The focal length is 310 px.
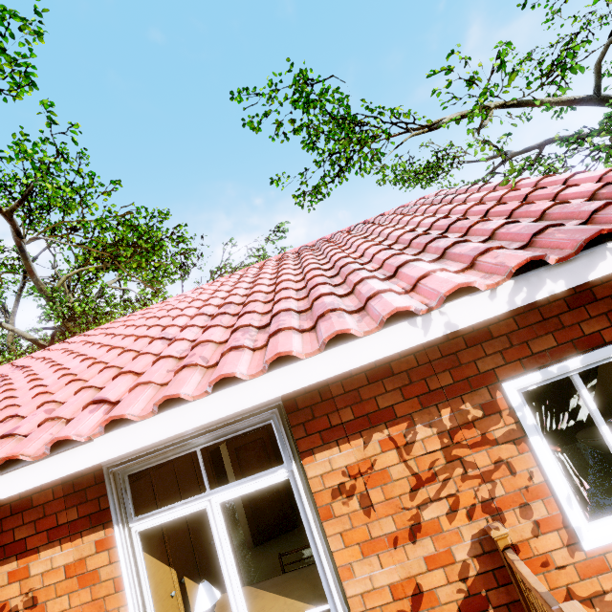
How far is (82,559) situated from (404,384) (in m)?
3.63

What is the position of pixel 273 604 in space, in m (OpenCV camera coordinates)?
(-0.33, 3.00, 3.07)

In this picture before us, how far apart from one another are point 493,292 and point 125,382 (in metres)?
3.73

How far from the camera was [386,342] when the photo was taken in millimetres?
2436

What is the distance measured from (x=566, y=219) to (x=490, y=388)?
5.95 feet

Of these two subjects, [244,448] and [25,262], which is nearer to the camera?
[244,448]

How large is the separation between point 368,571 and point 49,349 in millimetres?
9618

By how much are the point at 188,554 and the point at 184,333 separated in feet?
9.20

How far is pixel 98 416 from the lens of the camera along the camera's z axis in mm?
2848

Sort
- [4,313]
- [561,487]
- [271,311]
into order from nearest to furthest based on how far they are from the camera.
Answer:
[561,487] → [271,311] → [4,313]

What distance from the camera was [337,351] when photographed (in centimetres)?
247

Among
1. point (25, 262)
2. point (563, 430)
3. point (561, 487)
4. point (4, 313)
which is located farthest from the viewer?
point (4, 313)

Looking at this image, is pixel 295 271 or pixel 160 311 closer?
pixel 295 271

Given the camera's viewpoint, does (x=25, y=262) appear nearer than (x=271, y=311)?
No

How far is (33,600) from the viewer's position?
304cm

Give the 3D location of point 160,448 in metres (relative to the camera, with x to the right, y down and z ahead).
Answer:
(-1.50, 1.46, 3.15)

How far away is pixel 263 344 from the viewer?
117 inches

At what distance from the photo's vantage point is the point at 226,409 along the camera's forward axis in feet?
8.23

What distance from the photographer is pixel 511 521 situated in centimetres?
262

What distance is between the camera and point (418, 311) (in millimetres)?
2412

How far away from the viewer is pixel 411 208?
266 inches

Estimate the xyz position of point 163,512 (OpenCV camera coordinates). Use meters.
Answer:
(-1.42, 2.06, 3.06)

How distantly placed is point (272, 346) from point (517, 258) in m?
2.09
